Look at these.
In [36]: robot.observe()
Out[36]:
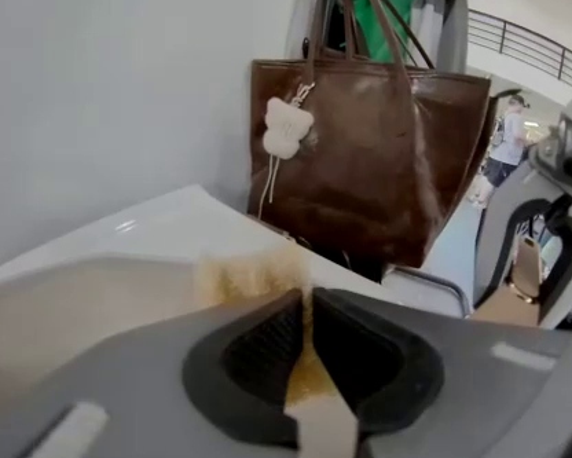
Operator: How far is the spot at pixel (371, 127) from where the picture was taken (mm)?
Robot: ~233 millimetres.
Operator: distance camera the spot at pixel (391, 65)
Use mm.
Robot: ~200 millimetres.
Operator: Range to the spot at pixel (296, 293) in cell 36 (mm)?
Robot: ~110 millimetres.
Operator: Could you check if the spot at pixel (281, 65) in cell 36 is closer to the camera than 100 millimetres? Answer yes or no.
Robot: No.
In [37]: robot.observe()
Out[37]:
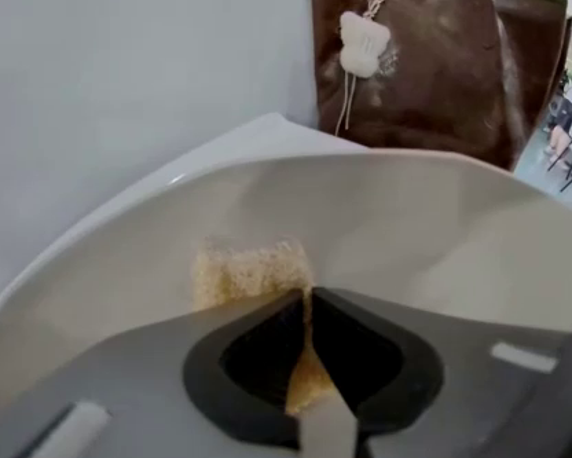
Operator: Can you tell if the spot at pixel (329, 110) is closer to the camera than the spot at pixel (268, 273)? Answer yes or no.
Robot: No.
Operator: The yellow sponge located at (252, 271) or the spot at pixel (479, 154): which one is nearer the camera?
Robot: The yellow sponge located at (252, 271).
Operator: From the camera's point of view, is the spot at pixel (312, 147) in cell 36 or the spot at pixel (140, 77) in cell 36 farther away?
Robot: The spot at pixel (312, 147) in cell 36.
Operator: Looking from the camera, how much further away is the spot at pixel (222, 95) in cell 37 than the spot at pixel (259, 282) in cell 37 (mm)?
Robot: ~72 millimetres.
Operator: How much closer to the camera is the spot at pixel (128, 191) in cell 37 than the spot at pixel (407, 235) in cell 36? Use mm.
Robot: 112 millimetres.
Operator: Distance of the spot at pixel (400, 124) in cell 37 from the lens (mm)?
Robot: ~229 millimetres.
